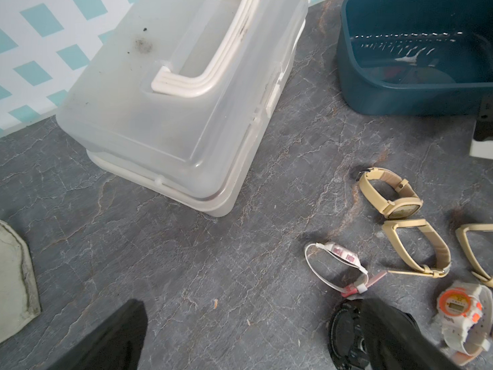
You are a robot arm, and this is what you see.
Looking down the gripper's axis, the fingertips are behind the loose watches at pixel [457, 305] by eight centimetres.
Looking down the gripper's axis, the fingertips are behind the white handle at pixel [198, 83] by thirteen centimetres.
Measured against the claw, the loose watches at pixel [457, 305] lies right.
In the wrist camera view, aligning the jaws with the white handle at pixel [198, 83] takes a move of four centimetres to the left and eight centimetres up.
